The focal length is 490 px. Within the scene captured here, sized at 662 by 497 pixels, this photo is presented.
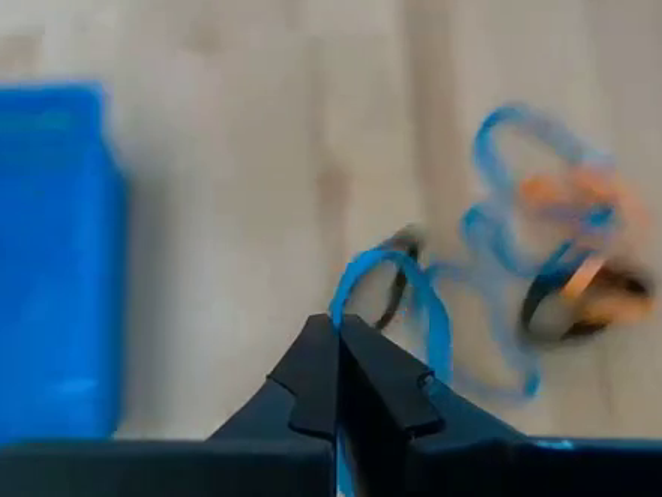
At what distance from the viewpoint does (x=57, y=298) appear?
0.219 metres

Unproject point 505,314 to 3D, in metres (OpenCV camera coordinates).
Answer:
(0.079, 0.031, 0.230)

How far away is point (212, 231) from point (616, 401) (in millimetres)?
200

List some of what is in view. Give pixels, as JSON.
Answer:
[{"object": "blue rubber band", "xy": [395, 299]}]

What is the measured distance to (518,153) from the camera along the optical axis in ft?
0.807

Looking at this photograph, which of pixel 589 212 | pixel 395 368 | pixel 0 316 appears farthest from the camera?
pixel 589 212

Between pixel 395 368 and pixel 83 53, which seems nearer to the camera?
pixel 395 368

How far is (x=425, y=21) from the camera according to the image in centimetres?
25.8

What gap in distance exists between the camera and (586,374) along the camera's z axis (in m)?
0.227

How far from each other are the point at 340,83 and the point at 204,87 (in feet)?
0.225

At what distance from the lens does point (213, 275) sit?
226mm

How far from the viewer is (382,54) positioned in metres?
0.253

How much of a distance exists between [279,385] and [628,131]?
24.9 centimetres

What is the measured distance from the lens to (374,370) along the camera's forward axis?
7.8cm

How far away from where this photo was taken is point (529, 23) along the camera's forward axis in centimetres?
26.1

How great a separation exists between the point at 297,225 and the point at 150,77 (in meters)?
0.109

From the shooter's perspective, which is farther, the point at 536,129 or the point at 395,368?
the point at 536,129

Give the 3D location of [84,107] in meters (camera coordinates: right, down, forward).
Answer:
(-0.097, -0.055, 0.183)
